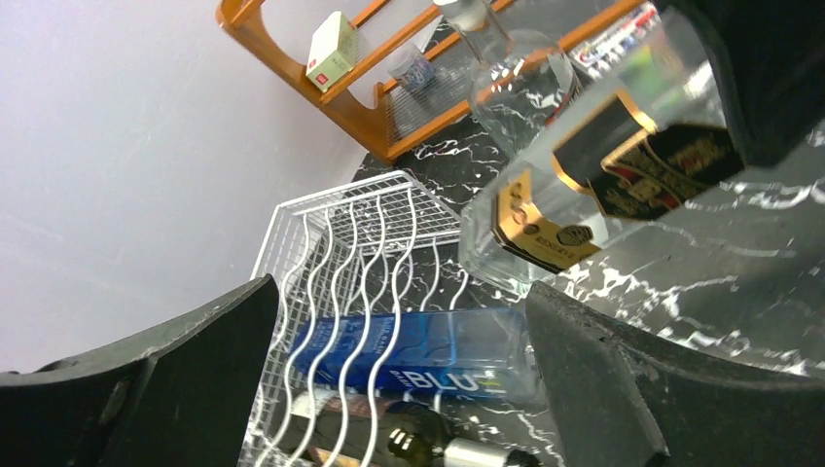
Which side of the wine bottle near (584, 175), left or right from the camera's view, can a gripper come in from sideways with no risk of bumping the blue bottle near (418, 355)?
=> right
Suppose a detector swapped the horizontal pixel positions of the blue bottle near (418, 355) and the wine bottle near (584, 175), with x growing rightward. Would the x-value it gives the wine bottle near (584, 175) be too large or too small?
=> too small
